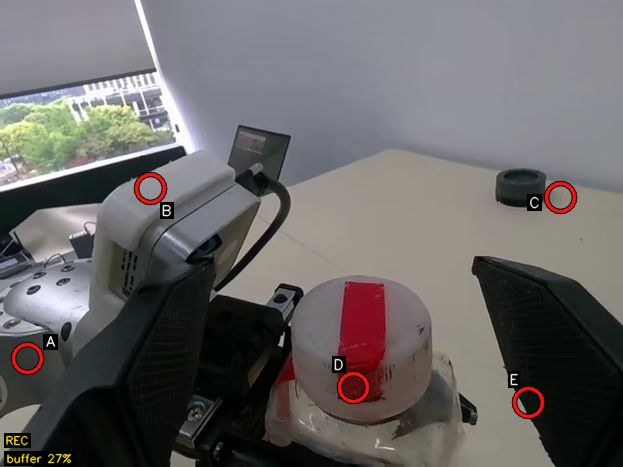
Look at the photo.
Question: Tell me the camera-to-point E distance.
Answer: 8.0 cm

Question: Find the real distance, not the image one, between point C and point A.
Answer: 60.6 cm

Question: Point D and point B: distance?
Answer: 7.9 cm

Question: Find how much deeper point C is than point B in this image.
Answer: 41.7 cm

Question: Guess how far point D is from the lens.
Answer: 9.3 cm

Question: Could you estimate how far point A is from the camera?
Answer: 17.3 cm

